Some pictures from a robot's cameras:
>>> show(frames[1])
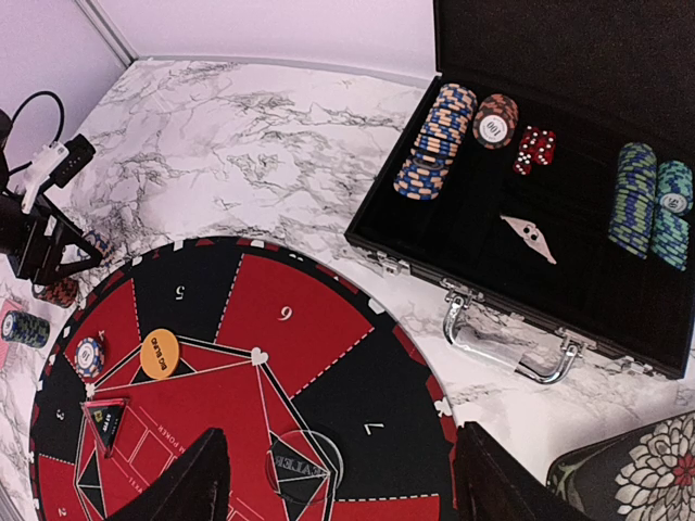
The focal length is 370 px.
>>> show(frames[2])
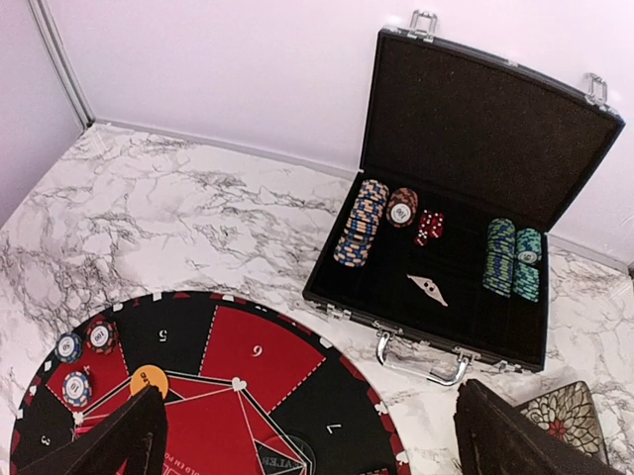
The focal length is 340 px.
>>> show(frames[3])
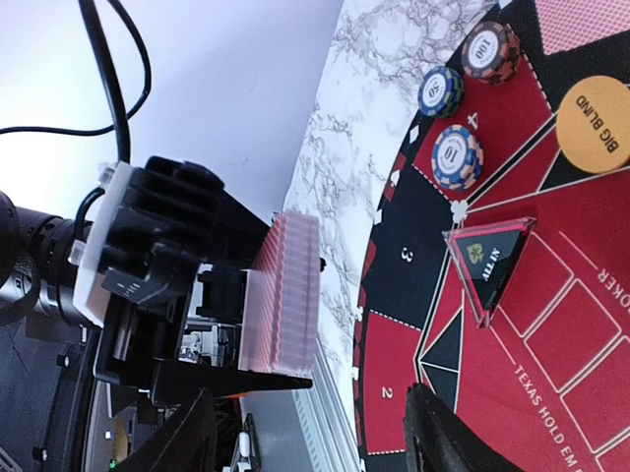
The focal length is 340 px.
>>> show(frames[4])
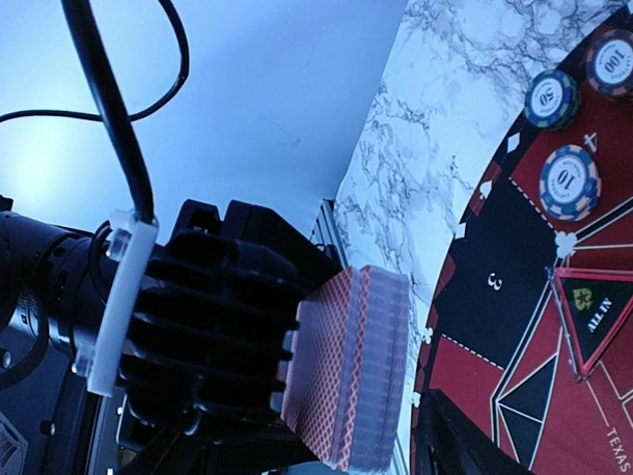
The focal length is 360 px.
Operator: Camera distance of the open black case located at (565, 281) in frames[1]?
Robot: 10.4 inches
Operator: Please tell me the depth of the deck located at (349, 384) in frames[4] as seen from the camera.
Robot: 3.9 inches
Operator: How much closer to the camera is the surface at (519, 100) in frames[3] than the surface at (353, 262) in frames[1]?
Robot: 6.2 inches
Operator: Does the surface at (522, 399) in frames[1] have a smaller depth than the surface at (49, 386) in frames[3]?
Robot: yes
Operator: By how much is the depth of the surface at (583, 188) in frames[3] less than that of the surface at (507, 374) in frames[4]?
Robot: 2.9 inches
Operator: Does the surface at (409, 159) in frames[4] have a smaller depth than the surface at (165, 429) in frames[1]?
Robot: no
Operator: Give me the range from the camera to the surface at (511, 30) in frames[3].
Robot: 6.4 inches
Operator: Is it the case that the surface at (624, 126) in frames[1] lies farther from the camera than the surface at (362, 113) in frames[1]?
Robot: no
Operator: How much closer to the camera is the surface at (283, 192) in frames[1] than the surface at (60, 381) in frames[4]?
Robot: 118.3 inches
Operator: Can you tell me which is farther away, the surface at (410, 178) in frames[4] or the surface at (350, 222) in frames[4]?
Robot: the surface at (350, 222) in frames[4]
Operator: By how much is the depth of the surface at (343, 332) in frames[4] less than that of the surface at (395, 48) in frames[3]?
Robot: 8.0 inches
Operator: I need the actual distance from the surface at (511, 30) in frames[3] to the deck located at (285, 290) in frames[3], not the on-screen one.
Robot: 8.2 inches
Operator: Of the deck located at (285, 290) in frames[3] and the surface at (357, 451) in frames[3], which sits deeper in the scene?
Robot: the surface at (357, 451) in frames[3]
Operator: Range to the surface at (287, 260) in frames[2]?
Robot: 17.0 inches
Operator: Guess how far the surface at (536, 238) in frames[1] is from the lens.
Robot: 11.2 inches
